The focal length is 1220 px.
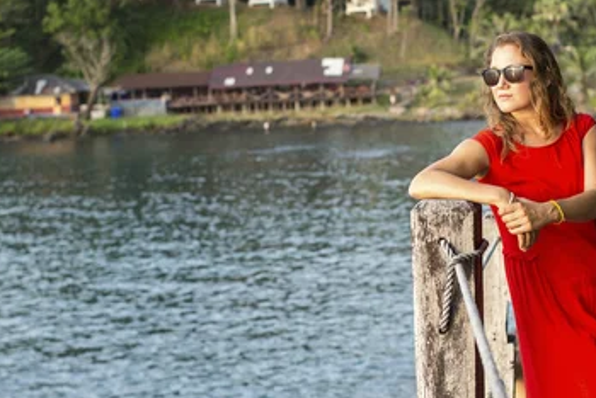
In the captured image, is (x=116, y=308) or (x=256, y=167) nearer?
(x=116, y=308)

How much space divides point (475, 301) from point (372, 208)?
3944cm

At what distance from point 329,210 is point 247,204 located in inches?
156

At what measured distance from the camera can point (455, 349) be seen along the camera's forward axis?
157 inches

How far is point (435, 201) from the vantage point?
3993mm

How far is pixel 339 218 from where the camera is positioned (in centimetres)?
4128

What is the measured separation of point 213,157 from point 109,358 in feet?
148

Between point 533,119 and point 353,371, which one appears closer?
point 533,119

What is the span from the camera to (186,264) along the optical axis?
109ft

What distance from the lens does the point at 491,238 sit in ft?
23.9

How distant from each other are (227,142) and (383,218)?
125 ft

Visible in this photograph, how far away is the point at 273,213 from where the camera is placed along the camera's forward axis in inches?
1712

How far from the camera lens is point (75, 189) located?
53.6m

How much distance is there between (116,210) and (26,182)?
42.9ft

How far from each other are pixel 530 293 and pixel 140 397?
50.6ft

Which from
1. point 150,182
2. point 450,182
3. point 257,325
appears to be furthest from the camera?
point 150,182

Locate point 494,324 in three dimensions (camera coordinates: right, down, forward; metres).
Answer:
(1.25, 0.80, 7.73)

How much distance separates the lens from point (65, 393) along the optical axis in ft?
65.4

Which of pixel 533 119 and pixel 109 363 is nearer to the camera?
pixel 533 119

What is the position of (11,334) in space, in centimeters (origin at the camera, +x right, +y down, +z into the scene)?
(-581, 275, 2506)

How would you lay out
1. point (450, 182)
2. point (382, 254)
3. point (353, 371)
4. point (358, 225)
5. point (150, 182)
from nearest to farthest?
point (450, 182) < point (353, 371) < point (382, 254) < point (358, 225) < point (150, 182)

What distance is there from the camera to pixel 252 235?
38518 millimetres

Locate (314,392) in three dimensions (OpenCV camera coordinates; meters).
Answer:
(0.26, 3.05, 19.31)
